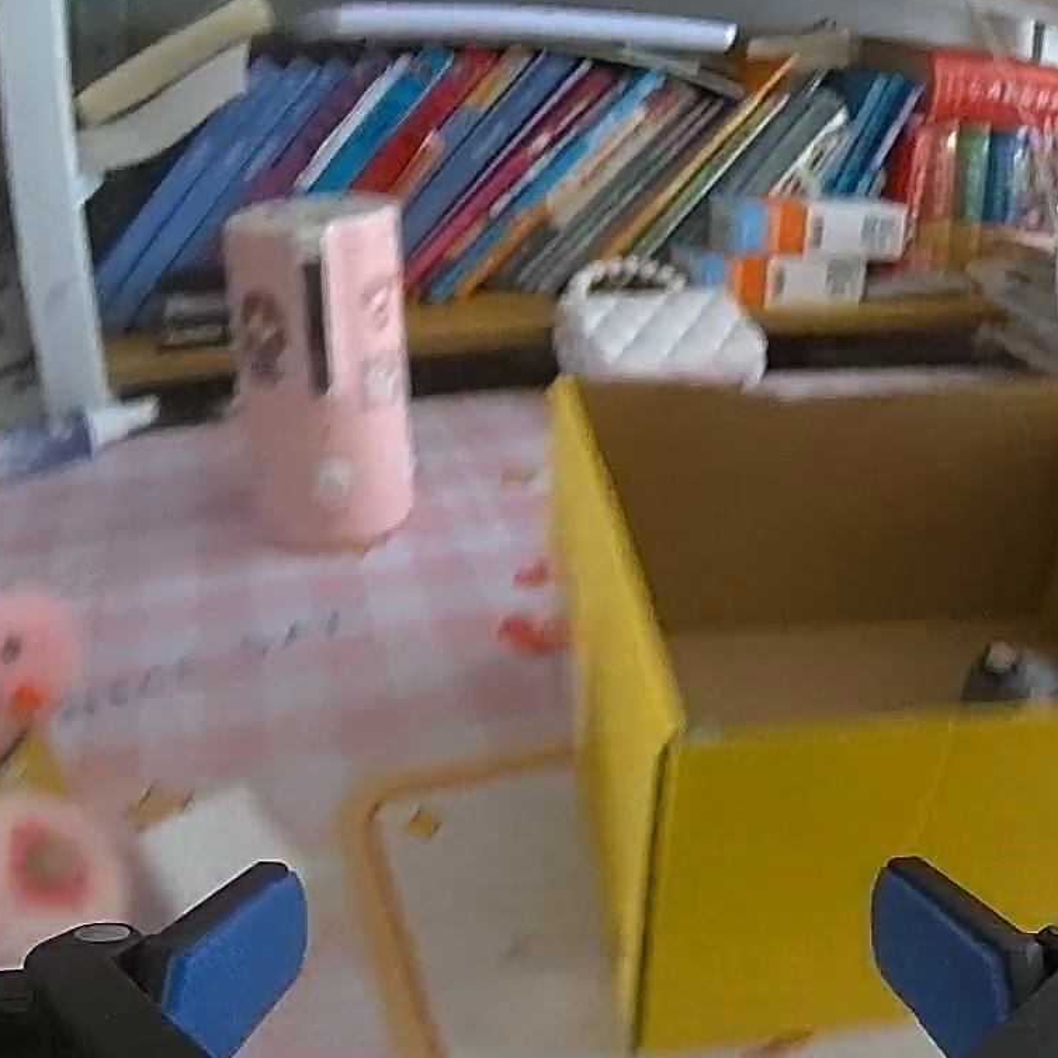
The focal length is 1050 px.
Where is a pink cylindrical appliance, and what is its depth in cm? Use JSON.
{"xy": [311, 271], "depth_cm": 42.5}
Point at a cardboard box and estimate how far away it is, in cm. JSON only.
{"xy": [787, 582], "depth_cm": 44.1}
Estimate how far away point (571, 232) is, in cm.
74.0
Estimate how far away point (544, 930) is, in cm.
31.2
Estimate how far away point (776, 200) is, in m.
0.726
